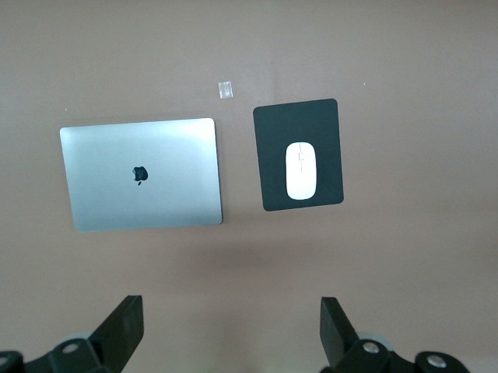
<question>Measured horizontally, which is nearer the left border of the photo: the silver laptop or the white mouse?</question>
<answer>The silver laptop.</answer>
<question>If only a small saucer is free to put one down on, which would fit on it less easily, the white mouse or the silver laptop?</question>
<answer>The silver laptop.</answer>
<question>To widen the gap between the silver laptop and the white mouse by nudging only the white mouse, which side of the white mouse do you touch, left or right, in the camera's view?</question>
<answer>Left.</answer>
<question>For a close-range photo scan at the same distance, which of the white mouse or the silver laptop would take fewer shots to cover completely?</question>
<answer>The white mouse.</answer>
